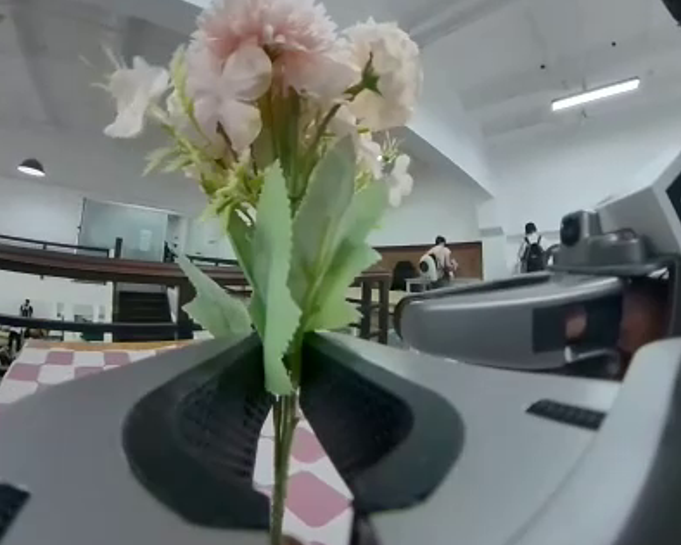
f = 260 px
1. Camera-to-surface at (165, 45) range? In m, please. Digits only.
1.9
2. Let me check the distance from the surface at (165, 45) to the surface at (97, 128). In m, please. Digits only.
3.1
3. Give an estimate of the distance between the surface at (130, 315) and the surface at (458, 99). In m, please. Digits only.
6.8
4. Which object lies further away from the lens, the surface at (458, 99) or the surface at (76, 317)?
surface at (76, 317)
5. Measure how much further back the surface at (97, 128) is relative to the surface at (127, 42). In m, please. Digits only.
1.6
